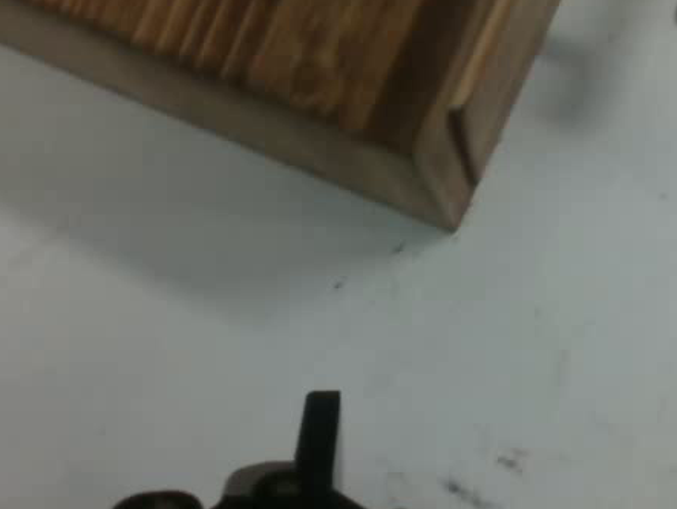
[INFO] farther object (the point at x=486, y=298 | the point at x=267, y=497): The point at x=486, y=298
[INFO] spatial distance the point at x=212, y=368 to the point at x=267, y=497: 24.9 cm
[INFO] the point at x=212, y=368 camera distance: 37.3 cm
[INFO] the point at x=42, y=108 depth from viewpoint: 40.0 cm
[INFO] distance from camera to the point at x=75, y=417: 38.2 cm
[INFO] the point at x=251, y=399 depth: 36.9 cm
